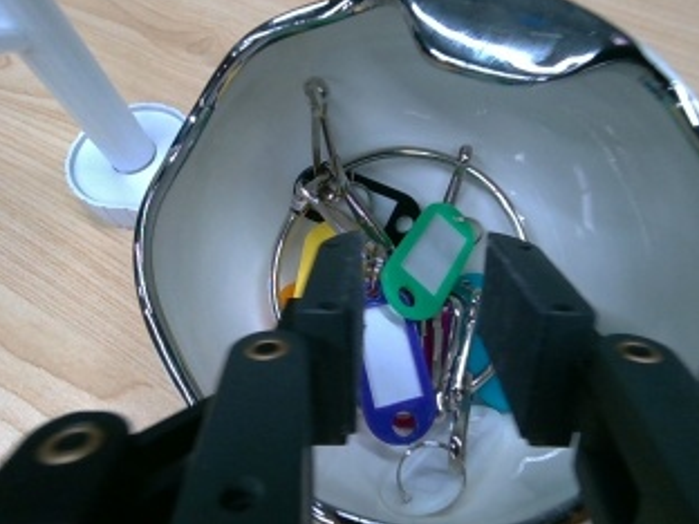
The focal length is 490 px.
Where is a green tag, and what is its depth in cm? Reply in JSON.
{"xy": [426, 260], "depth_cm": 15.0}
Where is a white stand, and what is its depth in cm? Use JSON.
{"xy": [61, 61], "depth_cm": 16.1}
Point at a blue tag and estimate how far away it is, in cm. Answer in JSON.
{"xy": [393, 368], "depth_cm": 14.0}
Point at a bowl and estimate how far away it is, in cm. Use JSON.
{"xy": [646, 213], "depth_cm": 10.0}
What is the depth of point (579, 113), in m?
0.121
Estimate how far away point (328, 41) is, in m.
0.122
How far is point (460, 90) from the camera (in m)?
0.145
